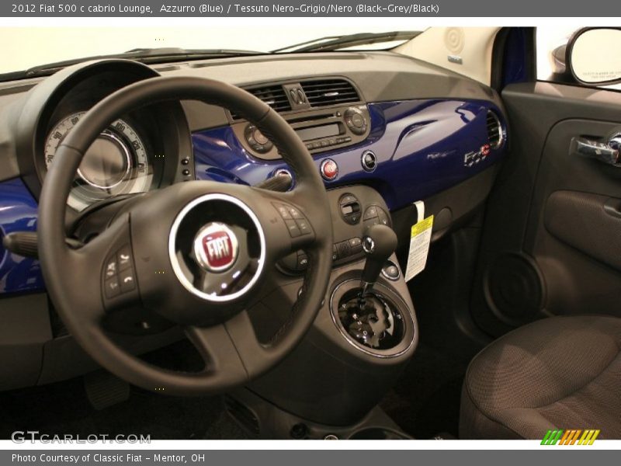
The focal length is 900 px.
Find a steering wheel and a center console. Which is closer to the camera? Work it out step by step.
Steering wheel: at (186, 249), depth: about 112.3 cm
Center console: at (336, 335), depth: about 140.4 cm
Comparison: 112.3 < 140.4
Closer: steering wheel
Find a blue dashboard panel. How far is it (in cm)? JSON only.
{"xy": [395, 143], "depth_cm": 159.1}
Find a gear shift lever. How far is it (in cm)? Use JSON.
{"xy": [376, 255], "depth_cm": 136.9}
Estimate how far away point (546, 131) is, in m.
1.774
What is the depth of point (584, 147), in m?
1.687
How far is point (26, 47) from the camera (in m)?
1.517
